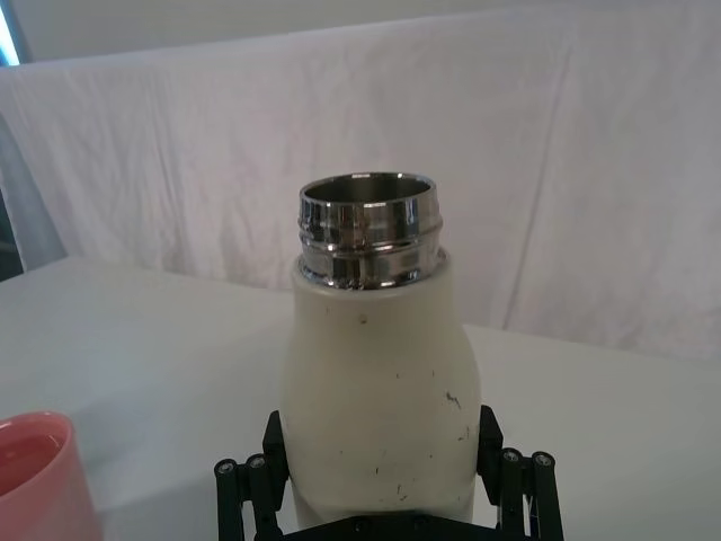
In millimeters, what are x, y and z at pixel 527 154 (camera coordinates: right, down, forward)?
(162, -122, 439)

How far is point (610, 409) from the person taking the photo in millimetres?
349

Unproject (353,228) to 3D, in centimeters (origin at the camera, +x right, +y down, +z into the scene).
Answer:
(-0.3, -1.3, 12.0)

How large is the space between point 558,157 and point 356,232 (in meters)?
0.38

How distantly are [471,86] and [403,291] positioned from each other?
0.38 metres

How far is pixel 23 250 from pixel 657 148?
3.416 ft

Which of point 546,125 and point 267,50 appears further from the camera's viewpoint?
point 267,50

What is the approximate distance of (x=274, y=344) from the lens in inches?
18.42

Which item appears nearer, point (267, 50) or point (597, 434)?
point (597, 434)

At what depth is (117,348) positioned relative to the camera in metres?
0.48

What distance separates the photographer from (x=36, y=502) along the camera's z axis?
0.718ft

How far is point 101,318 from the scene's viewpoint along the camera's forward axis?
1.779 ft

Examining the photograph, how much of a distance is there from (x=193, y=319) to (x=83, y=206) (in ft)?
1.42

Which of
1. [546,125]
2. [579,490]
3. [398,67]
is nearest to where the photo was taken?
[579,490]

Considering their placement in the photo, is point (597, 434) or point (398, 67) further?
point (398, 67)

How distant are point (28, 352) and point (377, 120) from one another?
46.0 centimetres

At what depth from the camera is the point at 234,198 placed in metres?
0.64

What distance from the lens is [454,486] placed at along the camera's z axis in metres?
0.14

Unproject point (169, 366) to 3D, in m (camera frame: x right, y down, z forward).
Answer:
(-0.194, 0.089, 0.440)

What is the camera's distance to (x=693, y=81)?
36.9 centimetres

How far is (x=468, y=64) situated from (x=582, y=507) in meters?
0.39

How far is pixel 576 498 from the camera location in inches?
10.99

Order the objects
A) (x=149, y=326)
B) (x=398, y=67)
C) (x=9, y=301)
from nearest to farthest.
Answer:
(x=398, y=67)
(x=149, y=326)
(x=9, y=301)
